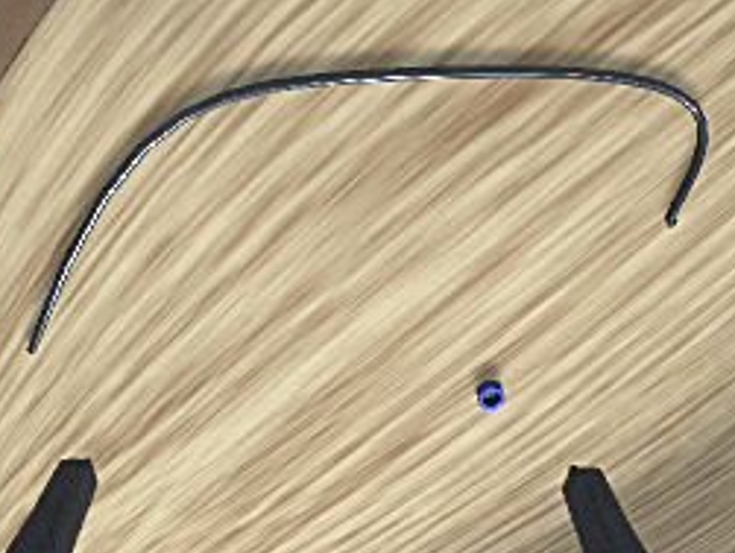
> So which is further, the spot at (534, 273) or the spot at (572, 21)?
The spot at (534, 273).
> What distance separates the spot at (221, 498) from the nut at (490, 387), in inches? Roughly is fine. Spell it out.
Six inches.
> How far away from the viewer does the spot at (10, 396) sit, in inches? Roughly is fine. Spell it out.
Eleven inches.
> Find the distance between the spot at (481, 367) and the spot at (534, 273). I need it in inches. Roughly is fine. Spell it out.
Two inches.
> What's the z-distance of the nut at (490, 387) from the camera, in inches? Roughly is fine. Spell it out.
Eleven inches.
> Looking at this photo, would you say the spot at (221, 498) is nearer to the camera than the spot at (39, 92)?
No.
